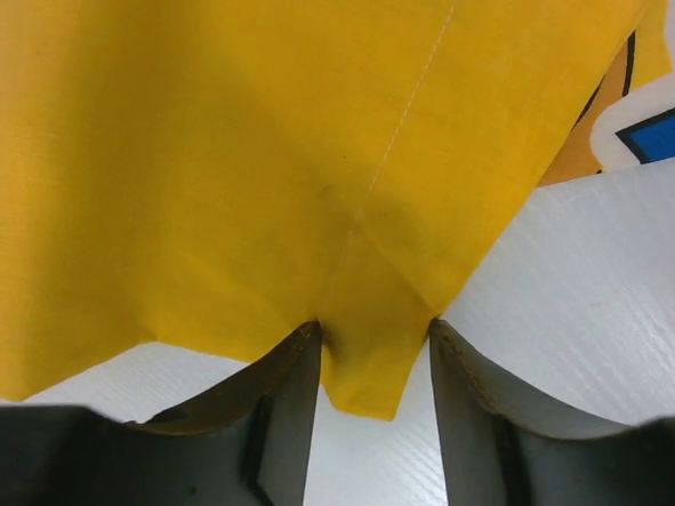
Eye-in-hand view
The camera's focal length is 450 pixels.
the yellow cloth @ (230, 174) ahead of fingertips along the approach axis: 0.019m
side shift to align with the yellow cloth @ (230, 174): 0.040m to the left
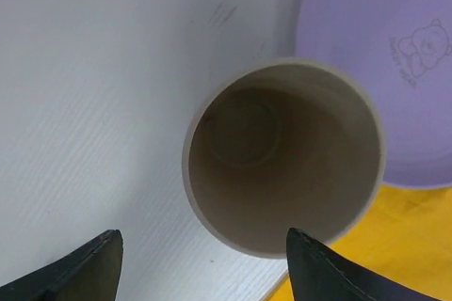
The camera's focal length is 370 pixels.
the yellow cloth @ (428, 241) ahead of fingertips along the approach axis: 0.086m
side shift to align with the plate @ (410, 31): 0.148m to the right
